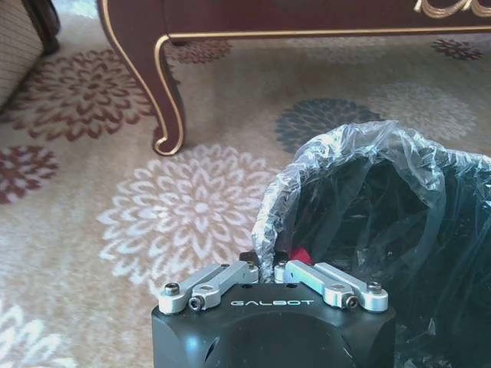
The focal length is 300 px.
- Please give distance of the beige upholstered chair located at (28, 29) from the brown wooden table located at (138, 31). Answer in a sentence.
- The beige upholstered chair located at (28, 29) and the brown wooden table located at (138, 31) are 0.745 meters apart.
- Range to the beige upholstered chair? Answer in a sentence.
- The camera sees the beige upholstered chair at a depth of 1.037 meters.
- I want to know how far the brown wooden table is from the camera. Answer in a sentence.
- The distance between the lens and the brown wooden table is 0.587 meters.
